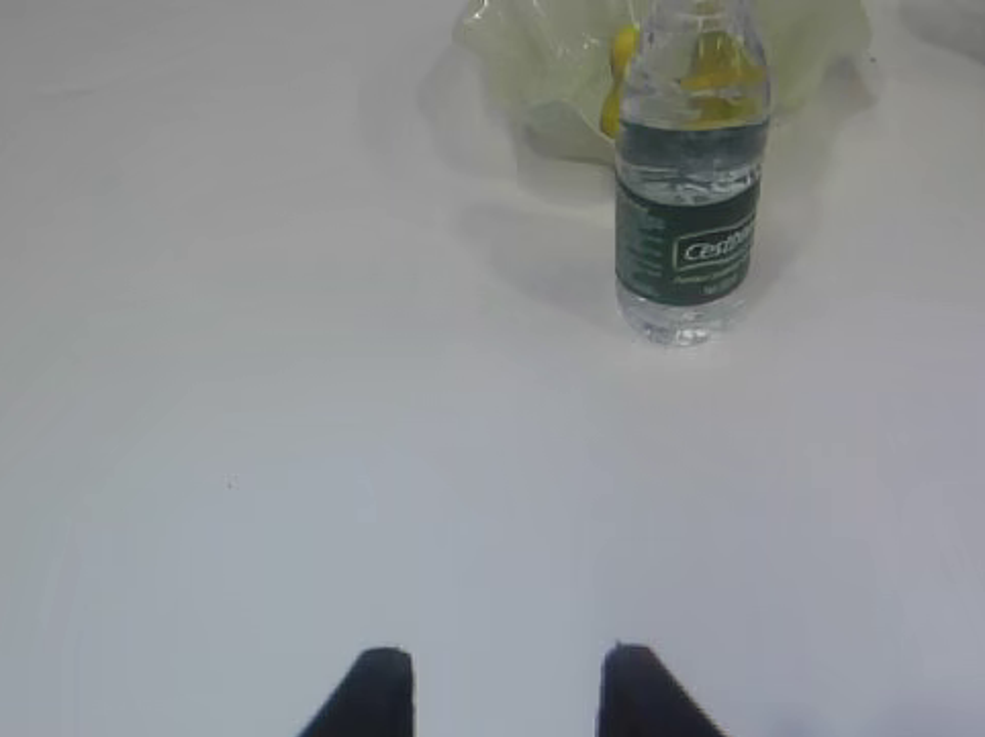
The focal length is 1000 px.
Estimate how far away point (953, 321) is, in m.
0.42
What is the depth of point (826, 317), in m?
0.43
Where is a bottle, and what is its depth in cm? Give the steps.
Location: (695, 103)
Edges: (618, 172), (759, 172)
Size in the image = 759 - 618 = 141 px
Actual size: about 5.0 cm
Distance from the camera = focal length * actual size / size in the image = 1000 * 5.0 / 141 = 35.5 cm
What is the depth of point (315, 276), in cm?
48.6
